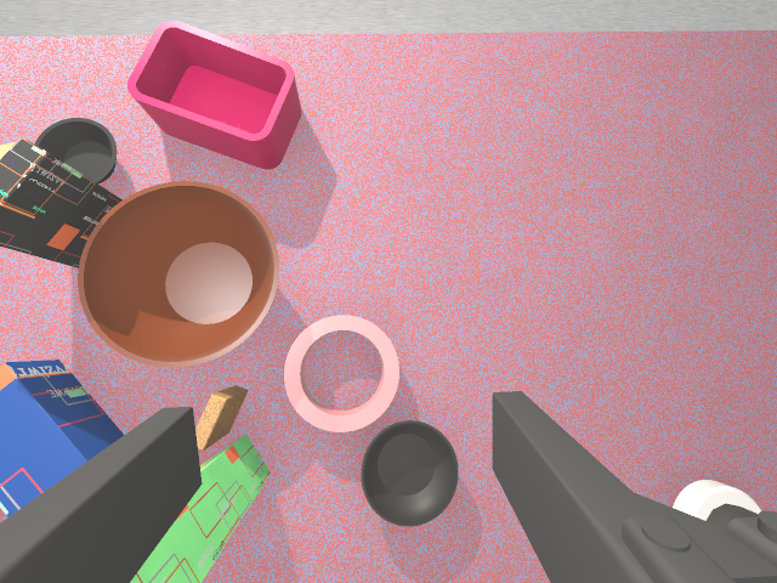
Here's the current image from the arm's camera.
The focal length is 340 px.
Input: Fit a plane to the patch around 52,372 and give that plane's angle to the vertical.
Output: around 0°
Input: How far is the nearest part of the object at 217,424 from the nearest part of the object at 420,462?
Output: around 12.1cm
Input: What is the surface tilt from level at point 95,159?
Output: around 0°
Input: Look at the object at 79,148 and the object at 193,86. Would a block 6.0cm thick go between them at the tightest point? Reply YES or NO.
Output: NO
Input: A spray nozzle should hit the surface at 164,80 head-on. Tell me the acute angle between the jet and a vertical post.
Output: around 90°
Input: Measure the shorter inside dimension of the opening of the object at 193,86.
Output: around 7.4cm
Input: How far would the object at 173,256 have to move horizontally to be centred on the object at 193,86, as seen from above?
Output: around 17.9cm
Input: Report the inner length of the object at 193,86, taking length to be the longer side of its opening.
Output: around 11.7cm
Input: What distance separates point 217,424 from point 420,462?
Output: around 18.2cm
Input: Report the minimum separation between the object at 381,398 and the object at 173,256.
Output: around 3.6cm
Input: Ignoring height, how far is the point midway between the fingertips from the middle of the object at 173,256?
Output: around 16.0cm
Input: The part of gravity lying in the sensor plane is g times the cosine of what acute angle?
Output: around 79°
